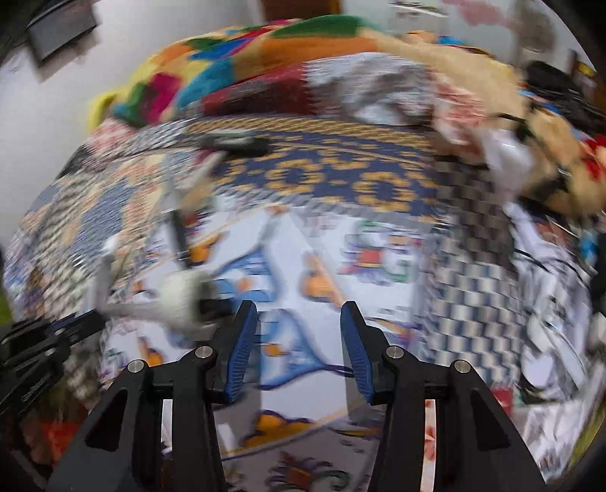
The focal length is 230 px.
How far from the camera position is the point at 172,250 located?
0.167 meters

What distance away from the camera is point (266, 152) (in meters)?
0.200

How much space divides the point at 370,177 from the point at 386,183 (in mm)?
14

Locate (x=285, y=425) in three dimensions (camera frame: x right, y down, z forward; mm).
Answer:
(-6, 95, 100)

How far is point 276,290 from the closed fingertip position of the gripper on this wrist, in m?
0.020

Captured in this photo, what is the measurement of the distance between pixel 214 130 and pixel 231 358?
0.849 ft

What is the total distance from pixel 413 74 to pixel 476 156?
0.147 m

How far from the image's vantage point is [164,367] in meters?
0.069

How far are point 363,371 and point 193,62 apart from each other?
2.205ft

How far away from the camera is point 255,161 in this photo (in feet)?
0.654

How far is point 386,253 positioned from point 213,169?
0.552ft

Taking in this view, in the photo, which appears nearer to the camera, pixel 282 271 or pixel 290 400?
pixel 290 400

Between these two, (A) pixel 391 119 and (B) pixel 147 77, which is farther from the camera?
(B) pixel 147 77

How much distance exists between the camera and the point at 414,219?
14.7 centimetres

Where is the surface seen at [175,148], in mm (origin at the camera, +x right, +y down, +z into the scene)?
(-149, -126, 242)

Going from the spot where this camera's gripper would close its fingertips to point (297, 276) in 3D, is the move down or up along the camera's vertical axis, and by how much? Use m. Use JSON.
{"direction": "up", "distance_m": 0.021}

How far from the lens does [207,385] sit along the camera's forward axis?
0.210 feet

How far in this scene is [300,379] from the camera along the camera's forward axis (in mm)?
112

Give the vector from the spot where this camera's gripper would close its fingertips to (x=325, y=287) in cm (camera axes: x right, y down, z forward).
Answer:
(1.6, -1.5, 0.6)

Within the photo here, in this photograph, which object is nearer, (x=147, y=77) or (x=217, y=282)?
(x=217, y=282)

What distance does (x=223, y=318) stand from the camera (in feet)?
0.433

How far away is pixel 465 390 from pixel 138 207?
28.3 cm

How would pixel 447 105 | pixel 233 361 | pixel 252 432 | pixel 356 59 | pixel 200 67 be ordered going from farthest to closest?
pixel 200 67 → pixel 356 59 → pixel 447 105 → pixel 252 432 → pixel 233 361

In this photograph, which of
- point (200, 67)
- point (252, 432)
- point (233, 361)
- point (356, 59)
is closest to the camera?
point (233, 361)

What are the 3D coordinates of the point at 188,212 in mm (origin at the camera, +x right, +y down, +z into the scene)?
(-87, -31, 175)

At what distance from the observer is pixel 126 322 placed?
5.60 inches

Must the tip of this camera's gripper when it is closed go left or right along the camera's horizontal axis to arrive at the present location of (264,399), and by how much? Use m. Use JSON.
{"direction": "left", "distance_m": 0.019}
